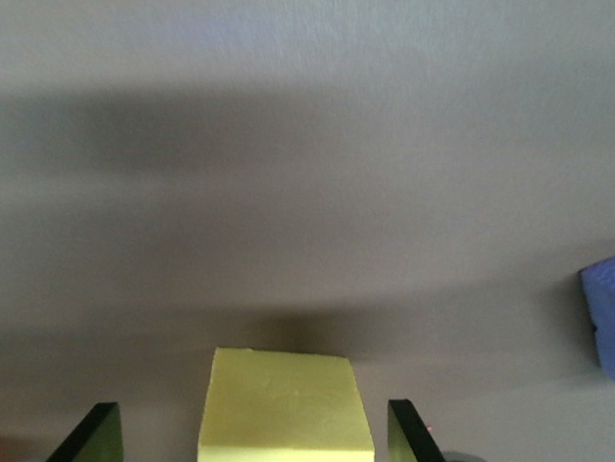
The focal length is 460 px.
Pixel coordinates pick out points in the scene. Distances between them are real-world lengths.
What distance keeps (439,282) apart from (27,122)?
179 millimetres

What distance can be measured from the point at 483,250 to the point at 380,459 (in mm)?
122

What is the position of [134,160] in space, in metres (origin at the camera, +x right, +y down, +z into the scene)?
(-0.067, -0.028, 0.173)

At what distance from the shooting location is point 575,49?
0.568 feet

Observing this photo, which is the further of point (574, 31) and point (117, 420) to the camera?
point (574, 31)

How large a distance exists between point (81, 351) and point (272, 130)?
0.131 meters

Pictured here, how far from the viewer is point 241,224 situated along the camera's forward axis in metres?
0.185

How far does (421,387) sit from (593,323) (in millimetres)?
84

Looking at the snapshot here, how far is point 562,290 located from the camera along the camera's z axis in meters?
0.207

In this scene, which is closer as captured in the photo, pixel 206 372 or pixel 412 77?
pixel 412 77

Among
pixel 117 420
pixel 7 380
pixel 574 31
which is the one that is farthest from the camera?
pixel 7 380

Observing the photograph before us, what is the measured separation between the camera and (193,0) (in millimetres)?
157

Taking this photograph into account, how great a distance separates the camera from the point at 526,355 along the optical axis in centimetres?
21.7

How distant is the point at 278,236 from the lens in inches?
7.41

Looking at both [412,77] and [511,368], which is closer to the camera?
[412,77]

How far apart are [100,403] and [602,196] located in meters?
0.208

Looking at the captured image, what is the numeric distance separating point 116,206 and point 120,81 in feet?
0.158

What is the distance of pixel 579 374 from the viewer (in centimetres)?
22.3

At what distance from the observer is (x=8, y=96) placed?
0.531 ft

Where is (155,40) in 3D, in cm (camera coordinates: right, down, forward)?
(-5.4, -6.8, 16.0)

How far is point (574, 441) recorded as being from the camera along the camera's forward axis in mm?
238

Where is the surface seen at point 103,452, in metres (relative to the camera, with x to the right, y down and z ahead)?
(-0.061, 0.066, 0.130)

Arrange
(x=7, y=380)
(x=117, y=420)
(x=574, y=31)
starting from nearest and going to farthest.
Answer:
1. (x=117, y=420)
2. (x=574, y=31)
3. (x=7, y=380)
